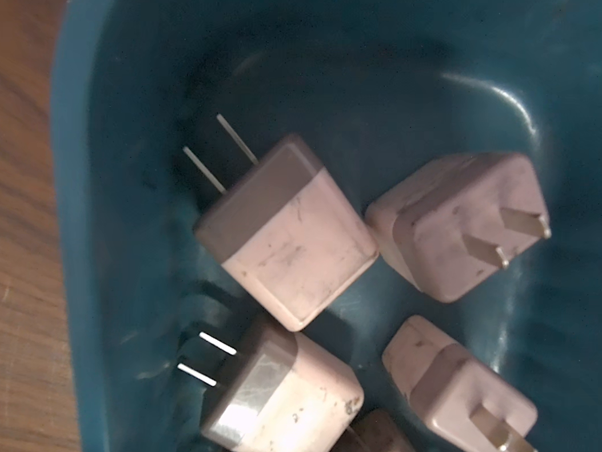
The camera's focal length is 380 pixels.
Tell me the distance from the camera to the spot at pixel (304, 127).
The camera depth at the spot at pixel (304, 127) is 0.134 metres.
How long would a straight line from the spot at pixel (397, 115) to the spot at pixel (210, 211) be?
The Euclidean distance from the spot at pixel (397, 115) to the spot at pixel (210, 211) measures 0.073 metres.
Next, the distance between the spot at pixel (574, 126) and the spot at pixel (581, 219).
The spot at pixel (574, 126) and the spot at pixel (581, 219) sit about 0.032 metres from each other.
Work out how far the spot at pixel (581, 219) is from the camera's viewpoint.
The spot at pixel (581, 219) appears at a camera distance of 0.135 metres.
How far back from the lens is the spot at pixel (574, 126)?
From where the picture was taken, the spot at pixel (574, 126) is about 0.129 metres away.
